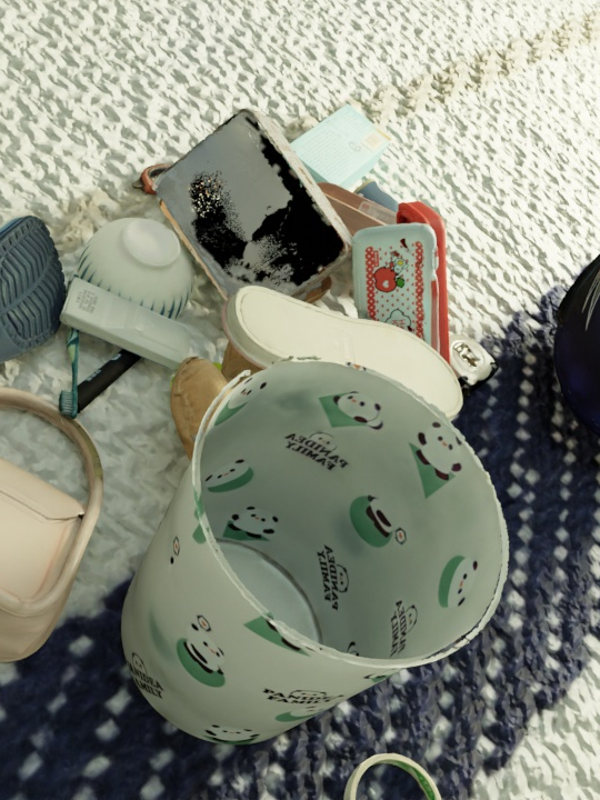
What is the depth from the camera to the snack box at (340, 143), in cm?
122.2
